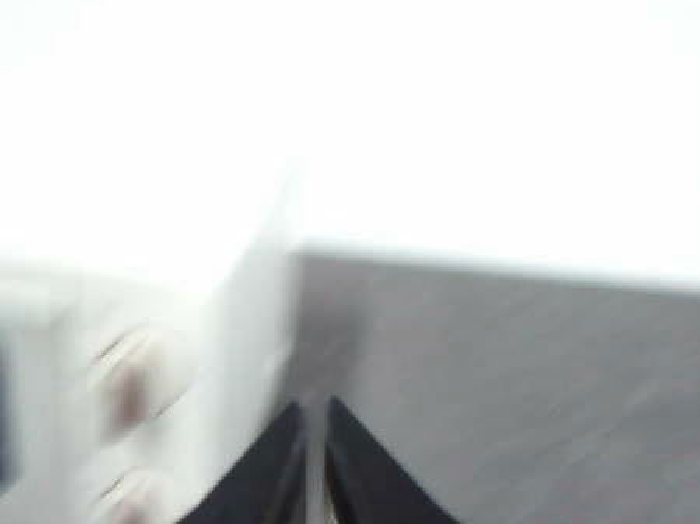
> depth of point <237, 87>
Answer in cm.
The depth is 69.4cm.
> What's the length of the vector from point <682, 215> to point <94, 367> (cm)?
My estimate is 62.9cm.
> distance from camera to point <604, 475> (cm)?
Estimated at 49.8cm.
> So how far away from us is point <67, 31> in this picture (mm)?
Somewhere near 676mm.
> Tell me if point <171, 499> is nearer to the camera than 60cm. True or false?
True.
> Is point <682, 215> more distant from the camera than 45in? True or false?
False.
